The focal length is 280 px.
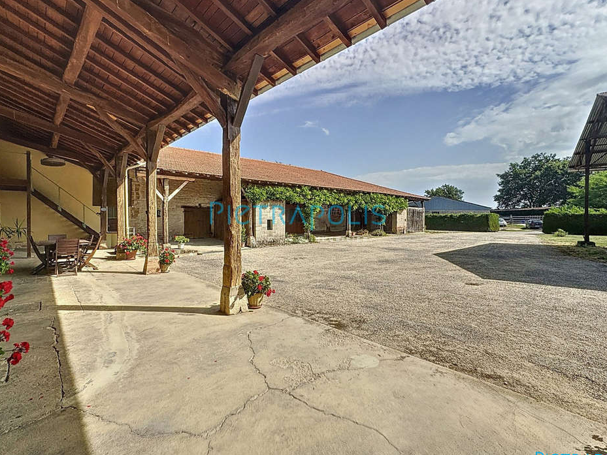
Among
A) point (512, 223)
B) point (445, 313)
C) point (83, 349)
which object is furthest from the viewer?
point (512, 223)

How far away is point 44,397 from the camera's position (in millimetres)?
1986

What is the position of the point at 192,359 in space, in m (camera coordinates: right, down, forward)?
(-1.02, 1.20, 2.56)

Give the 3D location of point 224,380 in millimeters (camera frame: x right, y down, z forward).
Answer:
(-630, 1205, 2230)

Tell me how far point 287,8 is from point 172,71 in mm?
2320

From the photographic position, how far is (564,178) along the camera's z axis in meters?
41.6

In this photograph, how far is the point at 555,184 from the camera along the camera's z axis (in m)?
42.5

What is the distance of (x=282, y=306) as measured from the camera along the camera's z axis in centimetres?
414

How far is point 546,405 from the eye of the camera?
196 cm

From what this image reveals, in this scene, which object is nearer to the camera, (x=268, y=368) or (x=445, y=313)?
(x=268, y=368)

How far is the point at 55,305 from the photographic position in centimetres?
395

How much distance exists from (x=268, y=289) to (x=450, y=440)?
2715 millimetres

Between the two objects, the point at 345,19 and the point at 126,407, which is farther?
the point at 345,19

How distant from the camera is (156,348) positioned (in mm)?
2774

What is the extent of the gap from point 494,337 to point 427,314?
0.83 meters

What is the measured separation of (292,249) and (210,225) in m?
5.52

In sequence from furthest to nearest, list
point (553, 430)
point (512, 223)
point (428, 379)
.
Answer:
point (512, 223), point (428, 379), point (553, 430)

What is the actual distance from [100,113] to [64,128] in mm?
3096

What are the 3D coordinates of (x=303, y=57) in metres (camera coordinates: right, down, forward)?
(-0.01, -2.16, 3.49)

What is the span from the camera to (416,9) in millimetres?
2449

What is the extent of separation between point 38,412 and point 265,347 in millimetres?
1671

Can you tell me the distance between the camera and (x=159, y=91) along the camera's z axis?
4.79 meters

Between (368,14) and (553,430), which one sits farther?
(368,14)
